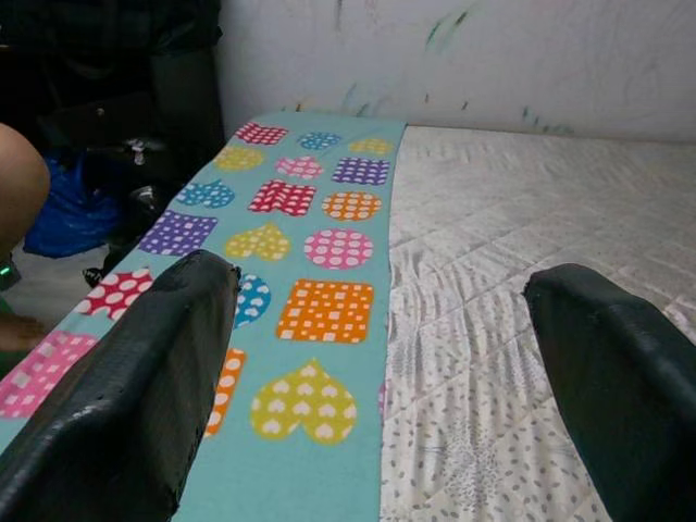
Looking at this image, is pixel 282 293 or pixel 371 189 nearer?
pixel 282 293

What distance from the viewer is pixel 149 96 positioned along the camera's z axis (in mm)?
1108

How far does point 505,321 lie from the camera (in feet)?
2.210

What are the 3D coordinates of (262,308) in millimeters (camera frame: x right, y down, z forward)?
(-133, 80, 692)

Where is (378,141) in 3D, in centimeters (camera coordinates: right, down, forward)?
(8.7, -32.6, 125.2)

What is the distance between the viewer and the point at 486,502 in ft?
1.487

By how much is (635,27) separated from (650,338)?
59.10 inches

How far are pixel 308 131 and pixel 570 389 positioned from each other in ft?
4.170

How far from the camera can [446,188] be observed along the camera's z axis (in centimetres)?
103.6

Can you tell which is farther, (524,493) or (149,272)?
(149,272)

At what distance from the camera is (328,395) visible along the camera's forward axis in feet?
1.830

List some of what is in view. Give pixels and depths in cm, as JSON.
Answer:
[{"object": "blanket", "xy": [317, 249], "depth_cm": 82.4}]

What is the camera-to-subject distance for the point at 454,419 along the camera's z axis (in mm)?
533

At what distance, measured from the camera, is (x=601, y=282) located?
8.5cm

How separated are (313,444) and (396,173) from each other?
0.745 metres

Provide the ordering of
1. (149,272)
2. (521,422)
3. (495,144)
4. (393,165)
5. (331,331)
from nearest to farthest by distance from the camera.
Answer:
(521,422)
(331,331)
(149,272)
(393,165)
(495,144)

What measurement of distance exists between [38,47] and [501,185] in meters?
1.142

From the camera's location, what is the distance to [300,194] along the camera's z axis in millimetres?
989
